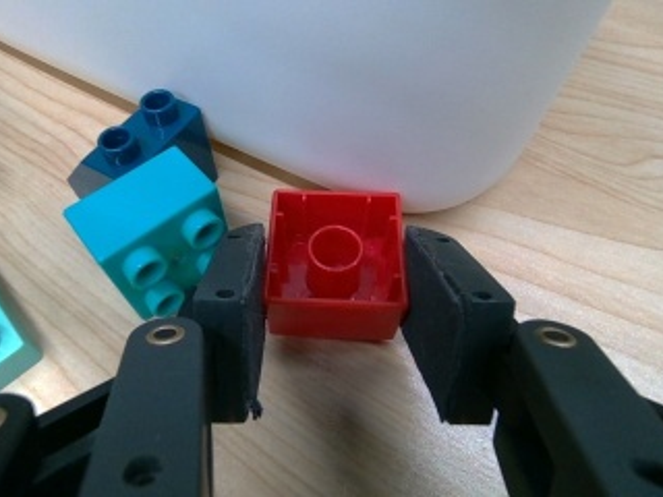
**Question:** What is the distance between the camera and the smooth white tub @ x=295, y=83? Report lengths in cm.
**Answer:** 10.2 centimeters

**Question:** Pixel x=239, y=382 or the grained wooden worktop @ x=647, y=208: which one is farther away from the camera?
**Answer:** the grained wooden worktop @ x=647, y=208

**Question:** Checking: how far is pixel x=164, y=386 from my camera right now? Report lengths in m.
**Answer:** 0.059 meters

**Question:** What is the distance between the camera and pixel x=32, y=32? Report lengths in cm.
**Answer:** 14.7 centimeters

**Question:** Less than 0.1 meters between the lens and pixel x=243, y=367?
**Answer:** yep

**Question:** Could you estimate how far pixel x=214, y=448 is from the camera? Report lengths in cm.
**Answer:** 10.3 centimeters

